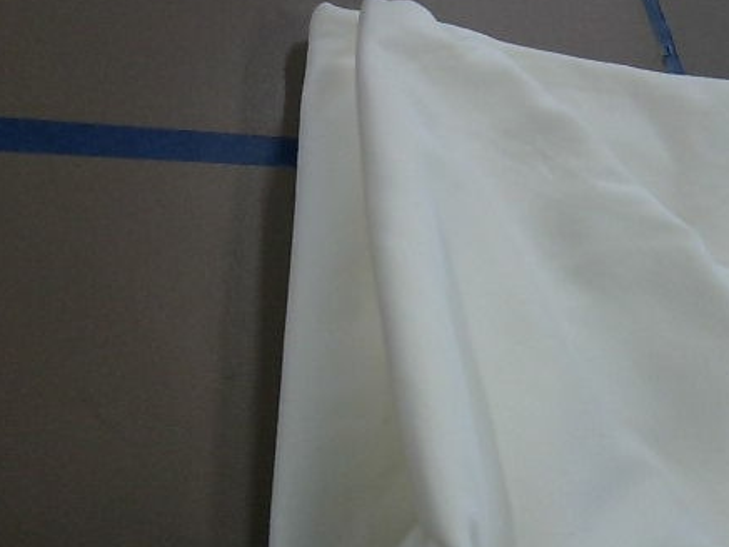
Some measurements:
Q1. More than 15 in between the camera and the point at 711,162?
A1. No.

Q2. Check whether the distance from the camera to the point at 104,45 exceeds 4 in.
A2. Yes.

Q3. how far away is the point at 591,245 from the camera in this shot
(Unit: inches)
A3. The point at 591,245 lies at roughly 9.9 in from the camera.

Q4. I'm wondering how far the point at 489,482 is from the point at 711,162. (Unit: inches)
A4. Straight-line distance, the point at 711,162 to the point at 489,482: 6.8 in.

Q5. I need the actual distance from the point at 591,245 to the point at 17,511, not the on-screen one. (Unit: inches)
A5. Taking depth into account, the point at 591,245 and the point at 17,511 are 7.0 in apart.

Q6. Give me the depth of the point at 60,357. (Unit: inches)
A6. The depth of the point at 60,357 is 7.4 in.

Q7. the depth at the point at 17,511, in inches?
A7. The scene depth at the point at 17,511 is 6.8 in.

